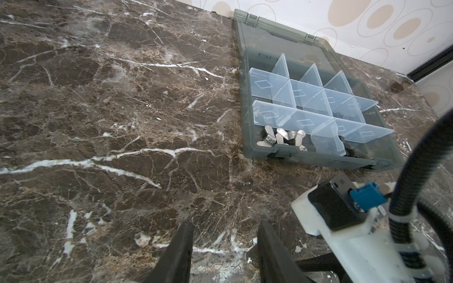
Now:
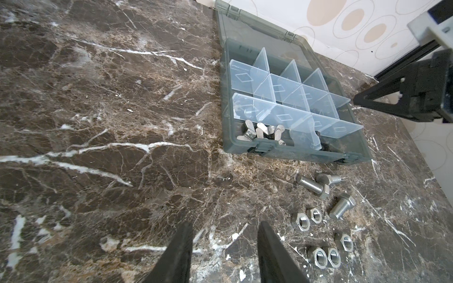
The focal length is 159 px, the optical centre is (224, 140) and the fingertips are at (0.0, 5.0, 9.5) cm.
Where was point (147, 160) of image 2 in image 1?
[173, 164]
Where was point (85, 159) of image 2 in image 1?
[122, 163]
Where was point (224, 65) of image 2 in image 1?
[243, 72]
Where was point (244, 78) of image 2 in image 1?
[264, 85]
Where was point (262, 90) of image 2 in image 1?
[281, 96]
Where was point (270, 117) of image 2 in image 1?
[291, 122]
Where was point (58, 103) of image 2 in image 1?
[100, 114]
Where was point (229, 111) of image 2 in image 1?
[249, 117]
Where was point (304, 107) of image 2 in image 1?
[327, 112]
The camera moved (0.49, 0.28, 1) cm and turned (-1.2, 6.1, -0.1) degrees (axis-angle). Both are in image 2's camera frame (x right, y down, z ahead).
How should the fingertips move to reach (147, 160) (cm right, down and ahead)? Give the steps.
Match in image 1: (173, 164)
Lens distortion: small
Without the rotation = (173, 164) rotated by (1.2, -6.1, 0.1) degrees = (154, 161)
Disparity in x = 154 - 147 = 7 px, too small to triangulate
Estimated depth ≈ 20.4 cm
Right of the camera ≈ -9.9 cm
Down from the camera ≈ 2.3 cm
Offset = (right, down, depth) - fingertips = (-9.9, 2.3, 20.4) - (0.0, 5.0, 9.5) = (-9.9, -2.7, 10.9) cm
Would closing now pinch that exact spot? no
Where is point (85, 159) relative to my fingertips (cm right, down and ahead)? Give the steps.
Match in image 1: (122, 163)
Lens distortion: small
Without the rotation = (122, 163) rotated by (1.2, -6.1, 0.1) degrees = (97, 161)
Disparity in x = 97 - 85 = 12 px
Pixels from centre = 97 - 224 = -127 px
Depth = (focal length × move right - pixels from centre × move ahead) / disparity = (159 × 0.49 - (-127) × 1) / 12 = (77.91 - (-127)) / 12 = 204.91 / 12 = 17.1 cm
Right of the camera ≈ -15.0 cm
Down from the camera ≈ 1.9 cm
Offset = (right, down, depth) - fingertips = (-15.0, 1.9, 17.1) - (0.0, 5.0, 9.5) = (-15.0, -3.1, 7.6) cm
Would closing now pinch that exact spot? no
